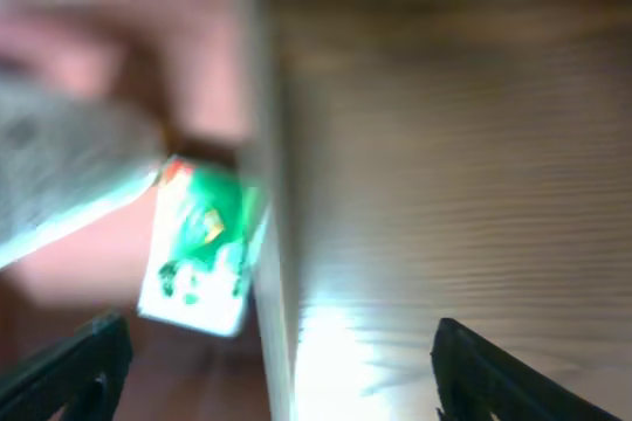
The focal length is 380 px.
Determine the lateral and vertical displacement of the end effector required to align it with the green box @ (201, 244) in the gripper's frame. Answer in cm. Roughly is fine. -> 4 cm left and 4 cm down
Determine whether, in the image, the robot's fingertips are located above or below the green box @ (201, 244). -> below
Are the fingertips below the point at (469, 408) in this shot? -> no
